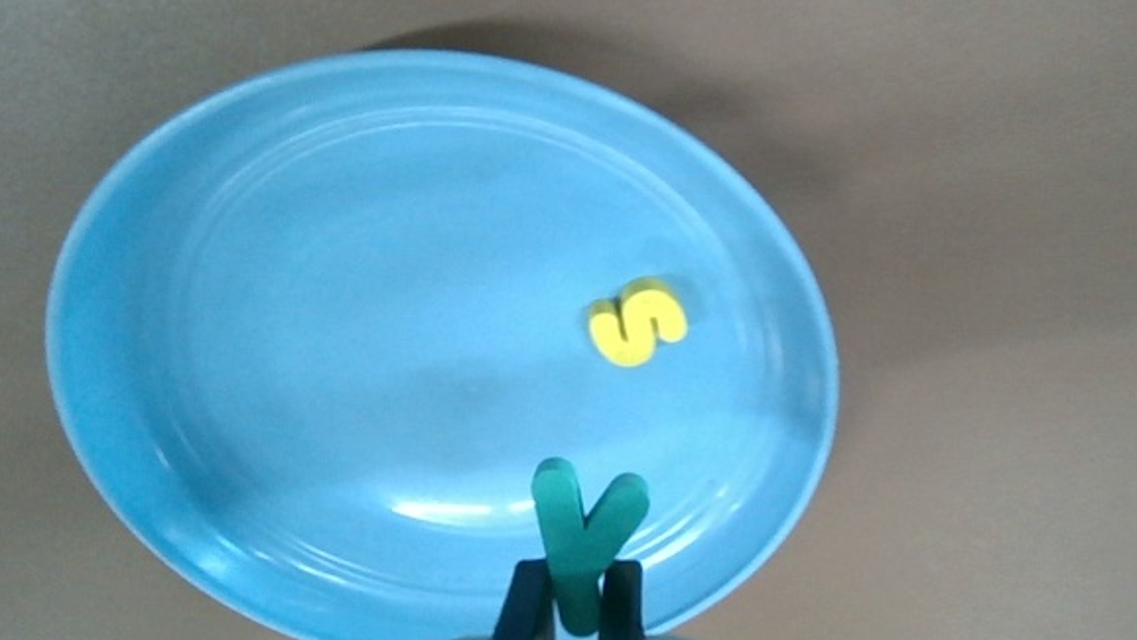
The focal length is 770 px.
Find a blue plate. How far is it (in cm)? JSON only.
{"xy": [320, 351], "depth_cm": 21.0}
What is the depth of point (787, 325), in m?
0.198
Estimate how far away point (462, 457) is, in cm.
23.1
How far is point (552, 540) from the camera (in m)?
0.151
